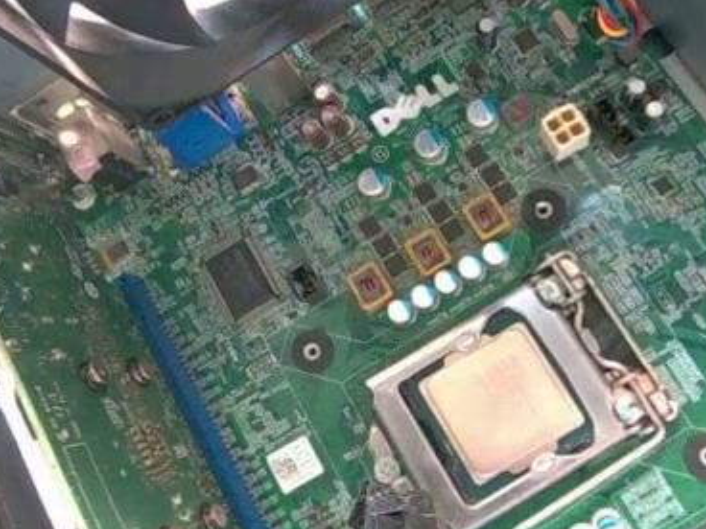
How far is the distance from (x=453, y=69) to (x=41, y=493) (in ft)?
0.512

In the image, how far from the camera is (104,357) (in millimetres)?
191

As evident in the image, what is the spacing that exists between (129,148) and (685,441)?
17.9 centimetres

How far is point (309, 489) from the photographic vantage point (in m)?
0.217

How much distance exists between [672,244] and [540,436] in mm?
64

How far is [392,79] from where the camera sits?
0.747ft

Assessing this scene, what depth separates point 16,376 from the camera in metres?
0.157

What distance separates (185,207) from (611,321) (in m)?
0.130

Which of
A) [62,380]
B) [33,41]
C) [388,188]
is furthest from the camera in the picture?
[388,188]

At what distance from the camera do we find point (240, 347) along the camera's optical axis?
0.742 ft

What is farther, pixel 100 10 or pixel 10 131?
pixel 10 131

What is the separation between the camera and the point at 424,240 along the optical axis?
0.706ft

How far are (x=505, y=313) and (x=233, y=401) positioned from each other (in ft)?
0.271

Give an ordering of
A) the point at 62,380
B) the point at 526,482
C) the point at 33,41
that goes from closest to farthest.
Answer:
the point at 33,41 < the point at 62,380 < the point at 526,482

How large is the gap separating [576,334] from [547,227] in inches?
1.22

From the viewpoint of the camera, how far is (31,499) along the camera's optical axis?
0.154 metres

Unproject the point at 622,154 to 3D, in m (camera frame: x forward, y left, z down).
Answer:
(0.210, -0.076, -0.031)

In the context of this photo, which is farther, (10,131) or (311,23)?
(10,131)

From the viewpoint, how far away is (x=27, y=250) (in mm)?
188

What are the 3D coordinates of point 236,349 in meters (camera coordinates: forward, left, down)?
(0.226, 0.034, 0.025)

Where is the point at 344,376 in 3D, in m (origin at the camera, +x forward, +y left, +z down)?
(0.219, 0.002, 0.032)

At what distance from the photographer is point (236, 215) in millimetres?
232

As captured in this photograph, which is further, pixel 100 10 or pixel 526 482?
pixel 526 482
